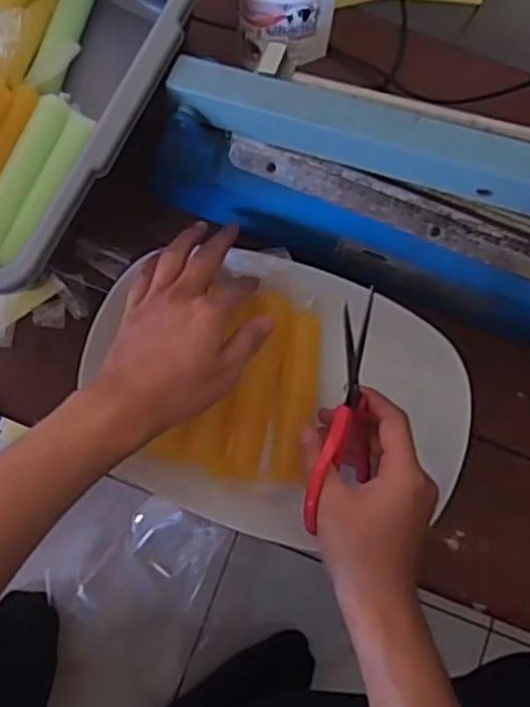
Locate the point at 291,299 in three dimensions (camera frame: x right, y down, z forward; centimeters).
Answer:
(1.8, -4.1, 53.3)

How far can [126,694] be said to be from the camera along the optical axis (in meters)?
0.765

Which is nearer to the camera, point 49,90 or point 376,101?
point 376,101

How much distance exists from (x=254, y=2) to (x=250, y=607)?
61.0 cm

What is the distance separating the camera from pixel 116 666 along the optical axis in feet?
2.519

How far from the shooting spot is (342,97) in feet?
1.469

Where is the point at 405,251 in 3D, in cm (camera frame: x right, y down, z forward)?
(9.7, -7.3, 50.9)

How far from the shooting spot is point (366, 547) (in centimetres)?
42.3

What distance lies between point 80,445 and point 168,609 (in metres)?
0.459

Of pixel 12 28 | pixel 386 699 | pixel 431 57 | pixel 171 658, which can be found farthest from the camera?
pixel 171 658

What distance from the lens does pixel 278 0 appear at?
47.5cm

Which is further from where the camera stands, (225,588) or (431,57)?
(225,588)

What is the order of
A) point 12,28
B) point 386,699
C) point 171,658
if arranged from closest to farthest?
point 386,699 < point 12,28 < point 171,658

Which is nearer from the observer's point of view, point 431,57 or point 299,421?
point 299,421

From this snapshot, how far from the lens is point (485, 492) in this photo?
54.8 cm

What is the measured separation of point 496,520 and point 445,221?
22.6 cm

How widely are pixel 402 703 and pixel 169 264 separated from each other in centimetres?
29.7

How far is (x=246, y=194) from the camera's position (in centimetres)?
50.8

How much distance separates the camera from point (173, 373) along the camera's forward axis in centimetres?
42.0

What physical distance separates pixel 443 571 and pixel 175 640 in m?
0.366

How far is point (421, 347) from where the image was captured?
54.2cm

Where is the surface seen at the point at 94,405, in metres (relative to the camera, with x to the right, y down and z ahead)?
(-0.098, 0.029, 0.394)

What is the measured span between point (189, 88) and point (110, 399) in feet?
0.672
